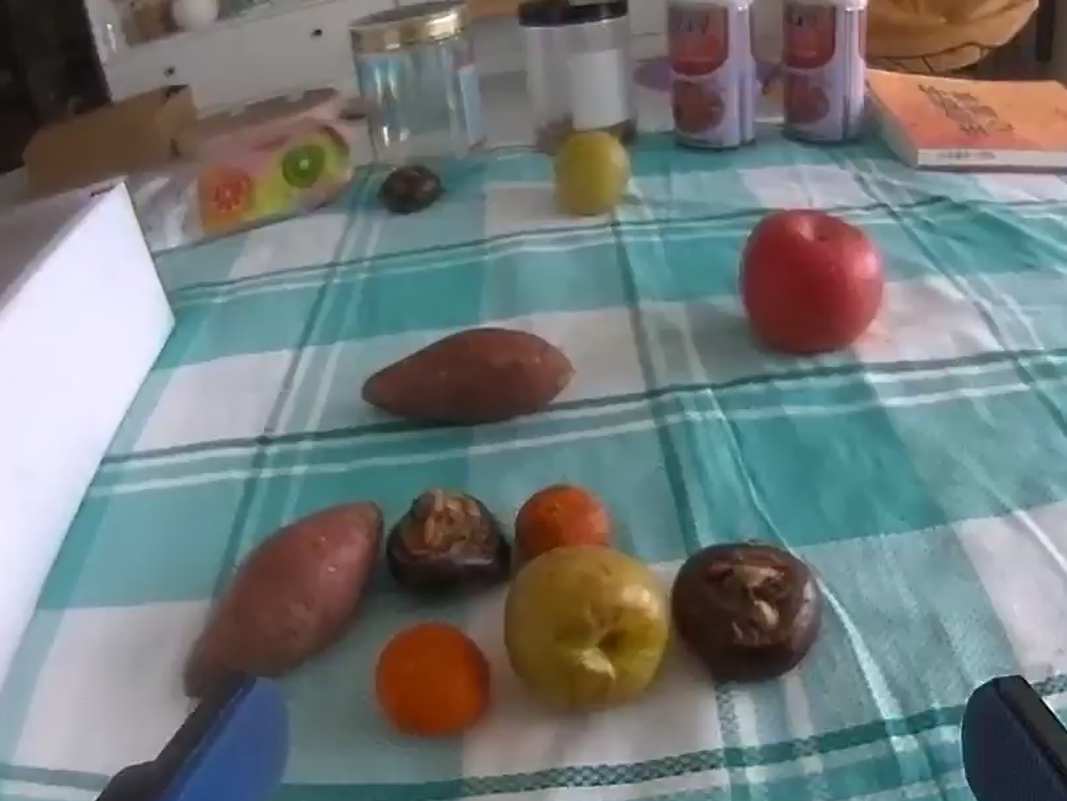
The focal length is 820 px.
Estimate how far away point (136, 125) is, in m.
2.24
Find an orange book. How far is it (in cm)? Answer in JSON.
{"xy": [936, 125], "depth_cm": 54.4}
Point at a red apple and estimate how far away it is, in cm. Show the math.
Location: (811, 268)
Endpoints: (739, 281), (883, 281)
Apparent size = 883 − 739 = 144 px
Actual size ≈ 6.5 cm
Depth = focal length × actual size ÷ apparent size = 820 × 6.5 ÷ 144 = 37.0 cm
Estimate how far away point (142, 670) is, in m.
0.26
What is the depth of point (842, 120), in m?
0.57
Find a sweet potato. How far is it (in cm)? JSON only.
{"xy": [295, 593], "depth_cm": 24.5}
